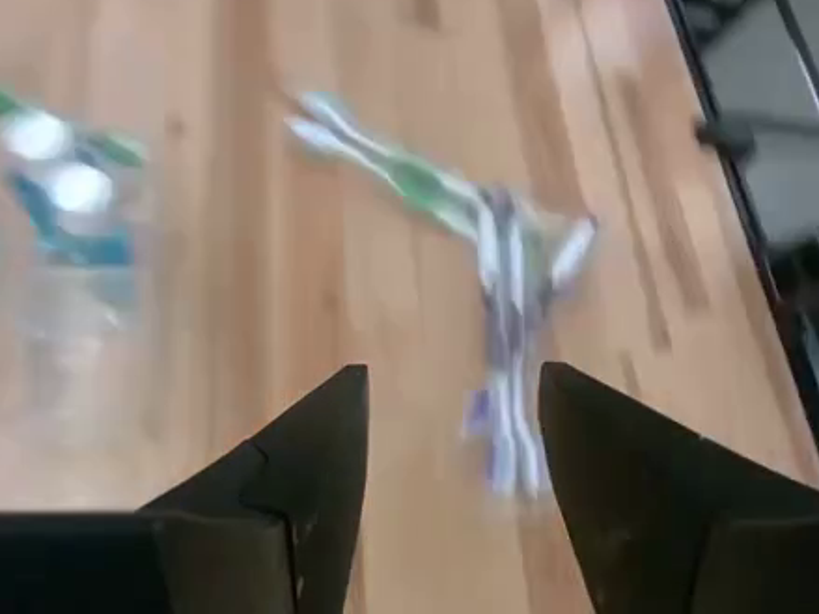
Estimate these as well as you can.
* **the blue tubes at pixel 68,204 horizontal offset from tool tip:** left by 8 inches
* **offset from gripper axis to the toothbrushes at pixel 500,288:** right by 2 inches, down by 3 inches
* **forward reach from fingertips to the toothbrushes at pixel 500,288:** 10 inches
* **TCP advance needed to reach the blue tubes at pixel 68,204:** 9 inches
